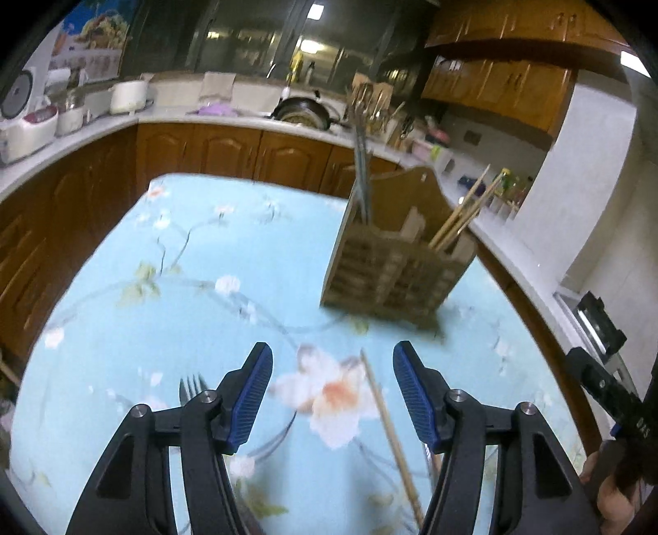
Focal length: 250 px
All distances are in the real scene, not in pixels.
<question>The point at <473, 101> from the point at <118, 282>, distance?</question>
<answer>It comes to 158.9 cm.</answer>
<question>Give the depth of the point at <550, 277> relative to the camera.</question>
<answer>That's 60.2 cm.</answer>
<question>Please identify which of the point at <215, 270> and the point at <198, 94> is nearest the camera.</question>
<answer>Pretty sure it's the point at <215, 270>.</answer>
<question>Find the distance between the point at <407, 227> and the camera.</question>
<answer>Looks like 26.2 cm.</answer>
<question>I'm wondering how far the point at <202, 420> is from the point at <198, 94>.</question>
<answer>It's about 189.5 cm.</answer>
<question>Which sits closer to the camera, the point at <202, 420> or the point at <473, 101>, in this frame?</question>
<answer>That's the point at <202, 420>.</answer>
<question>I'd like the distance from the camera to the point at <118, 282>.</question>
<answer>22.3 cm or so.</answer>
